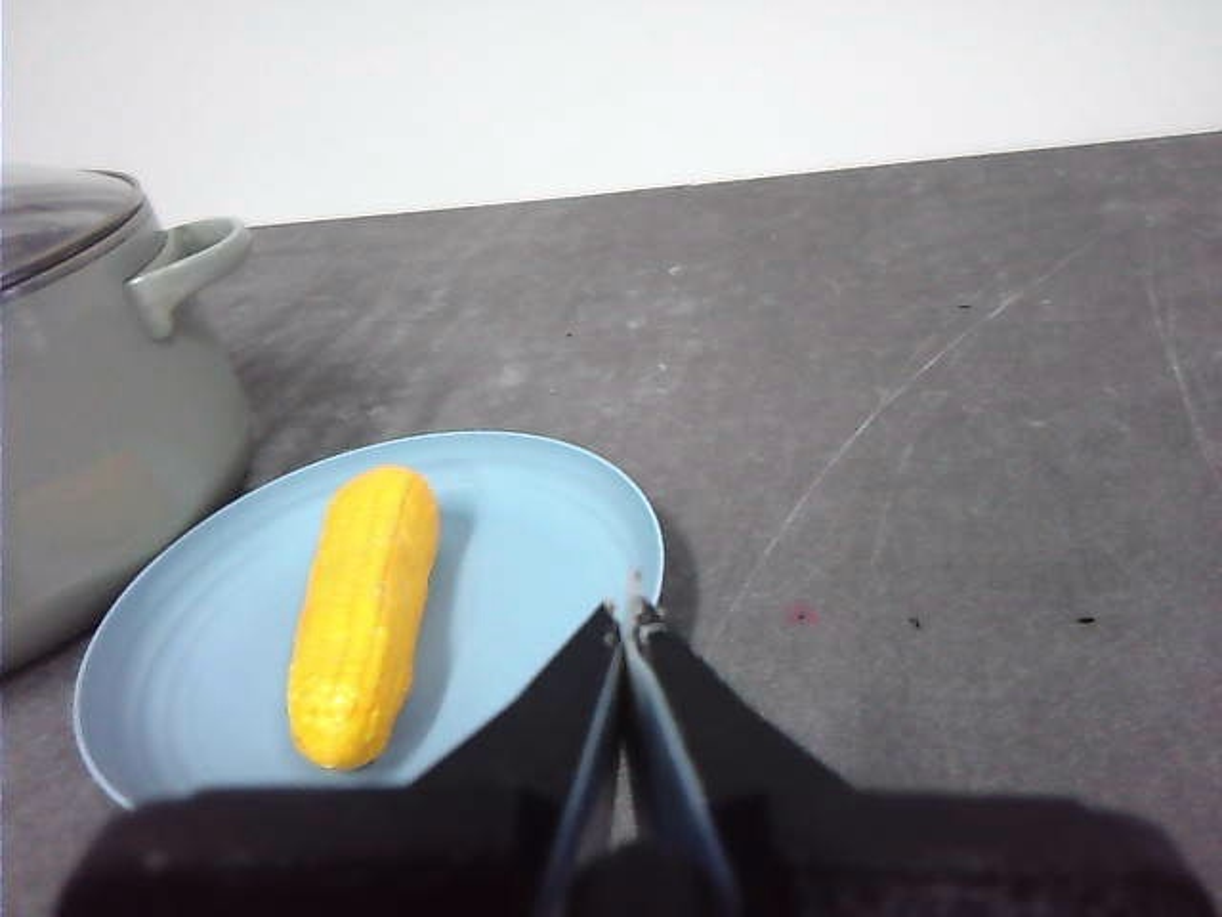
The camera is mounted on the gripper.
- To put the light-blue plate at (x=548, y=530) where the corn is, should it go right or left in the photo?
- left
- To bring the corn to the pot at (x=125, y=405), is the motion to the right or to the left in the image?
- left
- Does the corn have a width smaller than 5 cm? Reply YES or NO.
- YES
- With respect to the pot at (x=125, y=405), does the corn appear down or up in the frame?
- down
